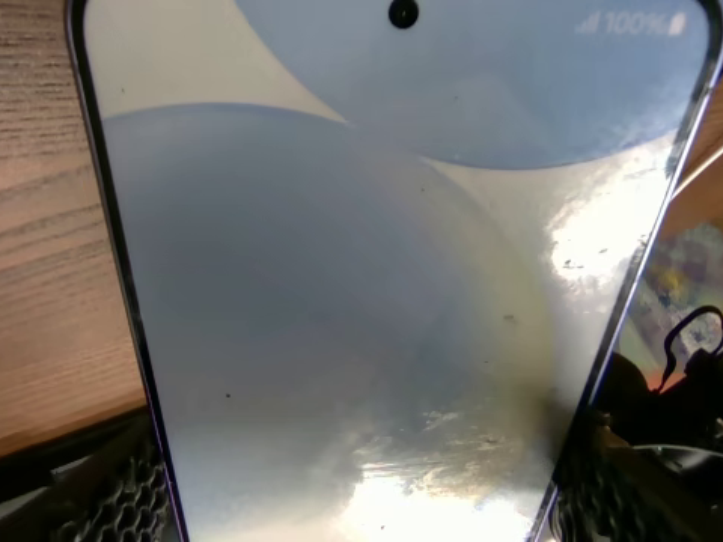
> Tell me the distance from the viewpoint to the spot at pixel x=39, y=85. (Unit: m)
Around 0.143 meters.
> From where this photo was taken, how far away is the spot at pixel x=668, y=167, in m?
Maybe 0.065 meters.
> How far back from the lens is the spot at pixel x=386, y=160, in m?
The camera is 0.065 meters from the spot at pixel x=386, y=160.
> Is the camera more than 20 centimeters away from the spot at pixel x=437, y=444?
No.
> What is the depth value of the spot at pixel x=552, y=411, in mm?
It's roughly 86 millimeters from the lens.
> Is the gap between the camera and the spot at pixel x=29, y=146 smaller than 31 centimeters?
Yes.
